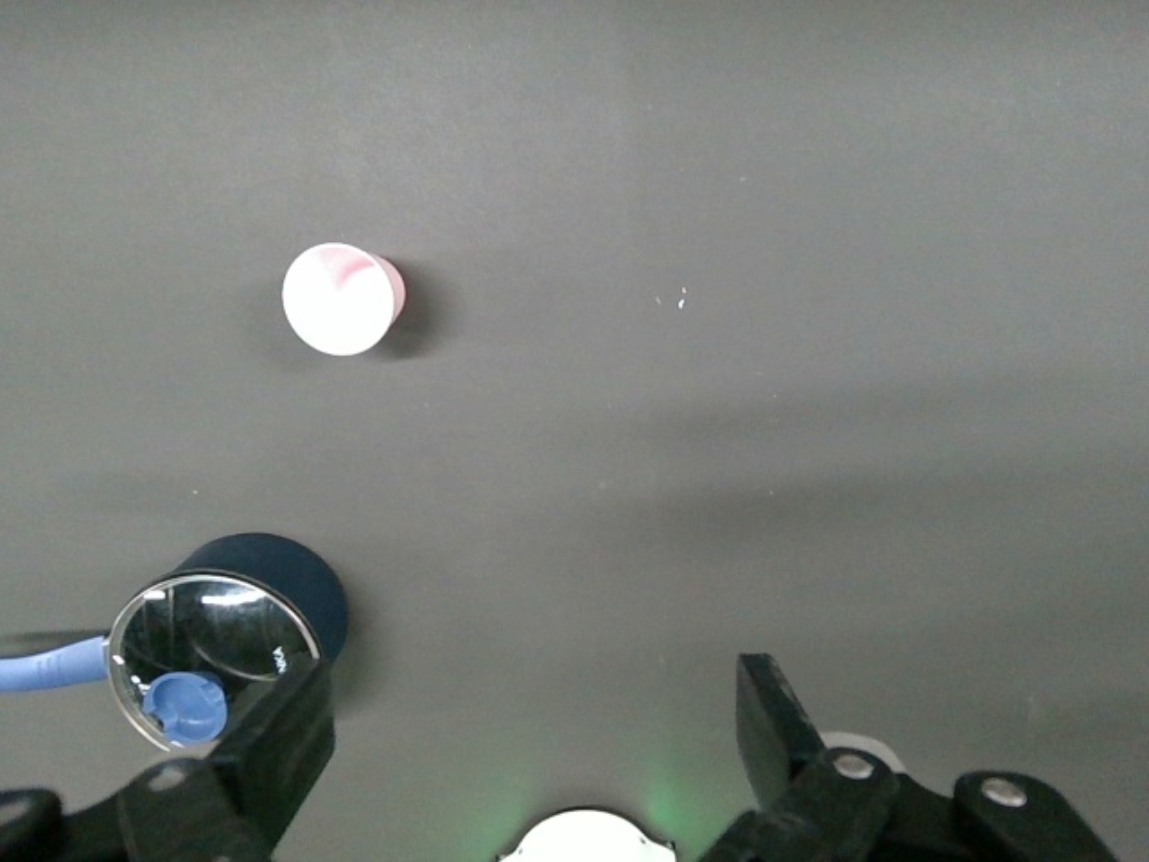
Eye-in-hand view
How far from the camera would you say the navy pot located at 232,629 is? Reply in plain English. Roughly 56.8 cm.
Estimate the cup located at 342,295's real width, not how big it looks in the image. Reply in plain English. Maybe 8.3 cm.
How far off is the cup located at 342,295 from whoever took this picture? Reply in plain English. Approximately 49.8 cm.
